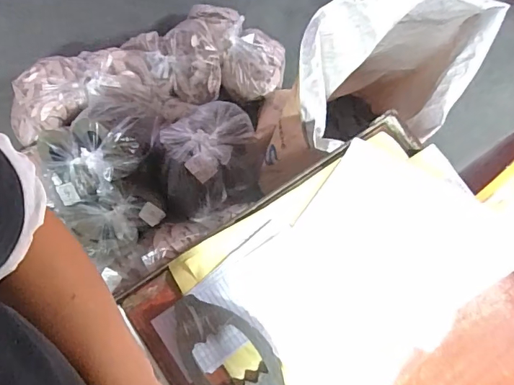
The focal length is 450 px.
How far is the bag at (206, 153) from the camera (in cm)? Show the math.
Opposite edges: (207, 102), (207, 211)
True size ≈ 27.6 cm
Size in the image = 211 - 102 = 109 px
Distance from the camera = focal length · true size / size in the image = 450 · 27.6 / 109 = 113.9 cm
